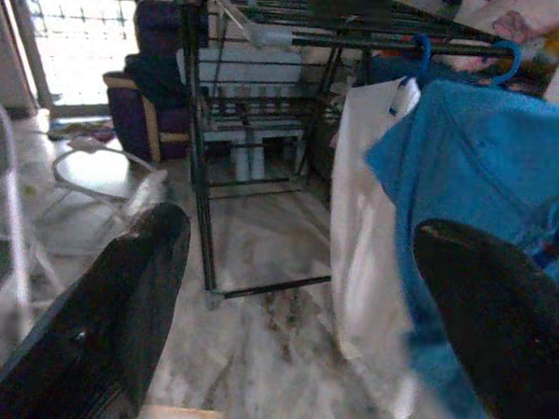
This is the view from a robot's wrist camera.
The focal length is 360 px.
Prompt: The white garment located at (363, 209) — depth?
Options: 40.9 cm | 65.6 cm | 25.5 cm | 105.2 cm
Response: 65.6 cm

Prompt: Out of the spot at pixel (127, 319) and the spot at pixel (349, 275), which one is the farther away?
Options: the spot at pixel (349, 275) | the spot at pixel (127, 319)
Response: the spot at pixel (349, 275)

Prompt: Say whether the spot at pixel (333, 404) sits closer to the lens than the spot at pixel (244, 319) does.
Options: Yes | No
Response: Yes

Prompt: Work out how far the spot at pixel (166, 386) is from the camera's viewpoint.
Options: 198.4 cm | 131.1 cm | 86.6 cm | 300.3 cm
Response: 86.6 cm

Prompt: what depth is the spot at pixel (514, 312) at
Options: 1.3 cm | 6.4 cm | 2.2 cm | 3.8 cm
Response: 6.4 cm

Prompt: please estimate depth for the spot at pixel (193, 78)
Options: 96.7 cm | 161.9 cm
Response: 96.7 cm

